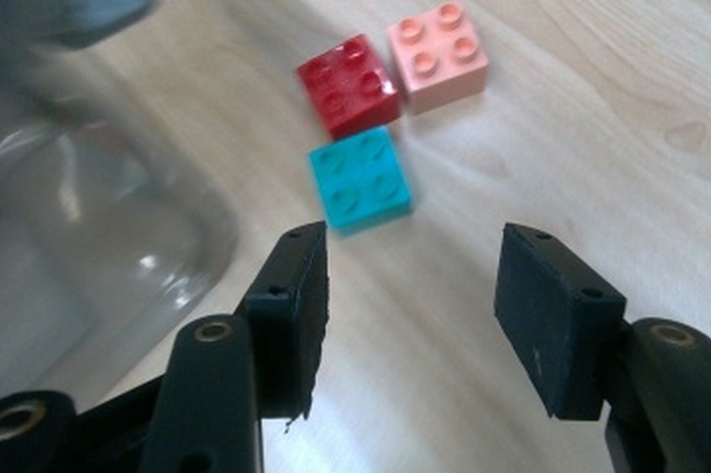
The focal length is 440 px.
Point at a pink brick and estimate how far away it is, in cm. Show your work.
Pixel: (434, 42)
Edge pixels: (399, 70), (480, 42)
Size in the image = sqrt((480 - 399)**2 + (70 - 42)**2) = 86 px
True size ~ 3.2 cm
Depth = focal length * true size / size in the image = 440 * 3.2 / 86 = 16.4 cm
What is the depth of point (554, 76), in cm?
17.8
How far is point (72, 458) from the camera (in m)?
0.055
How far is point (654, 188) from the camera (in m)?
0.163
